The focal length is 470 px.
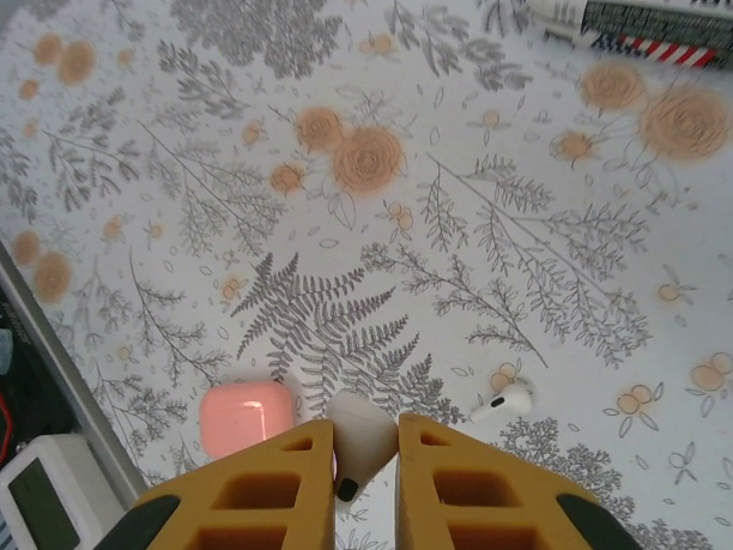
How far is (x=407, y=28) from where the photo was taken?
0.300 meters

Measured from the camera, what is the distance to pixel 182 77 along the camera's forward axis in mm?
353

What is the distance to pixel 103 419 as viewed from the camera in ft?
1.094

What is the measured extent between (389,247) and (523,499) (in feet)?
0.737

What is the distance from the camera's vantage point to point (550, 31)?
0.852 ft

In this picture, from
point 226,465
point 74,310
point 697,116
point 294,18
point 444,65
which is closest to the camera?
point 226,465

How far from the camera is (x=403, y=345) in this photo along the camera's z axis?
0.272 metres

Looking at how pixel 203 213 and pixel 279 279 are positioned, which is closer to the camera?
pixel 279 279

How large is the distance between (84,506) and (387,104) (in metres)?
0.316

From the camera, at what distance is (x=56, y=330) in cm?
35.5

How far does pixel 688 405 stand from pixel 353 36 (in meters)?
0.288

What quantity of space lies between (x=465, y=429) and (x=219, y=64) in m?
0.301

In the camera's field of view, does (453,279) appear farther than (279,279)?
No

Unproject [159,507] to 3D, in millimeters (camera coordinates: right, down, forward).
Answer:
(-27, 30, 61)

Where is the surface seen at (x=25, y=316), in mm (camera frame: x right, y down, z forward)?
(-271, 33, 370)

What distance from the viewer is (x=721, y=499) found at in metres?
0.217

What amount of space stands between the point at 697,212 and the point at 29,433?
44.7 centimetres

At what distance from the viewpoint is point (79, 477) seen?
30.4 cm

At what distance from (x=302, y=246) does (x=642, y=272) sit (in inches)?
7.57

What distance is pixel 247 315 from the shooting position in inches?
12.07

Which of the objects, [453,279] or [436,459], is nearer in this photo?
[436,459]

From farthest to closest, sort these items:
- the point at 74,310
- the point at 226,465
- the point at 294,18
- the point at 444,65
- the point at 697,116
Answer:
1. the point at 74,310
2. the point at 294,18
3. the point at 444,65
4. the point at 697,116
5. the point at 226,465

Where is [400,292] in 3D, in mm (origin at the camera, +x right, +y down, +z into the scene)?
(20, 10, 277)
